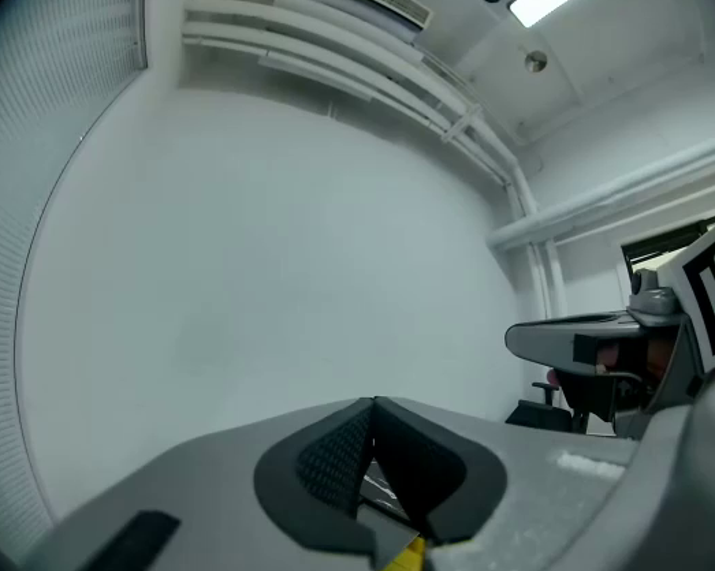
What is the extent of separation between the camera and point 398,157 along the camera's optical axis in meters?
1.47

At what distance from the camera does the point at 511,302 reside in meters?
1.76

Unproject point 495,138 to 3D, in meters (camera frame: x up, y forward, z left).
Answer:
(1.326, 1.374, -1.191)

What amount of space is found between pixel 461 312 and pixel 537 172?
6.038 feet

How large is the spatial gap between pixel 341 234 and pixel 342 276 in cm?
23.2

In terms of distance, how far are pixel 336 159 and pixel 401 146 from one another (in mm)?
711

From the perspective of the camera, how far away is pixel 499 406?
4.391 feet

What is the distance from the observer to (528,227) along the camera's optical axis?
1423mm

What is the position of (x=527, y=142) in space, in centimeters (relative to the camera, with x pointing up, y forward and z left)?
(166.5, 163.1, -188.5)

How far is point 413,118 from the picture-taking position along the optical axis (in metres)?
1.33

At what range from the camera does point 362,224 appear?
1.15 metres

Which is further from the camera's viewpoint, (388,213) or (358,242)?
(388,213)

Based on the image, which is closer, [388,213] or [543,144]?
[388,213]

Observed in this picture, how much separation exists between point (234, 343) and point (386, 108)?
220.8 cm

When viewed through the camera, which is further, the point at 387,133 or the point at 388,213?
the point at 387,133

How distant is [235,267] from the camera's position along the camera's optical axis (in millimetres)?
807

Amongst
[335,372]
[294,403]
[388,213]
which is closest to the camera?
[294,403]

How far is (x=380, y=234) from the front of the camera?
3.903 feet

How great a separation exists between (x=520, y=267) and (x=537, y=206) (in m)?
0.66

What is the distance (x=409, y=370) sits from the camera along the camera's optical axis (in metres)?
1.05

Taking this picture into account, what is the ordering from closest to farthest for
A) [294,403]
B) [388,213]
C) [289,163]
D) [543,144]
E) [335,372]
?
[294,403] → [335,372] → [289,163] → [388,213] → [543,144]

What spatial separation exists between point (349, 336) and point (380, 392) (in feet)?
1.08

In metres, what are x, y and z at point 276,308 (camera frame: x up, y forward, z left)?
(-0.094, 0.845, 0.341)
